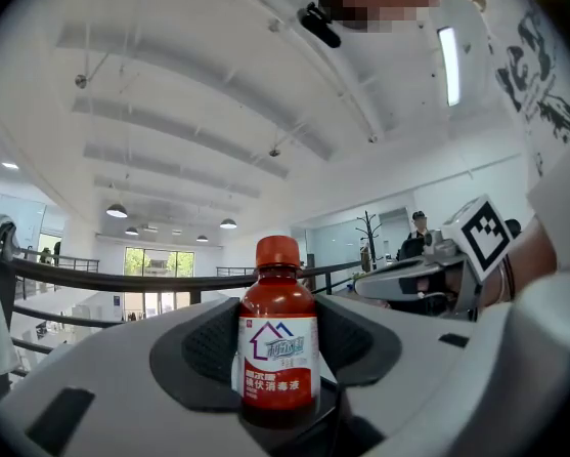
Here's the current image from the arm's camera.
Measured from the camera, the spot at 254,192 is 5.77 m away.
The vector from the spot at 324,101 to the spot at 309,209 has a length of 2.79 m.
The camera sees the spot at 309,209 at a depth of 4.50 m.
Weighing the spot at 193,281 against the spot at 178,172 for camera distance, the nearer is the spot at 193,281.
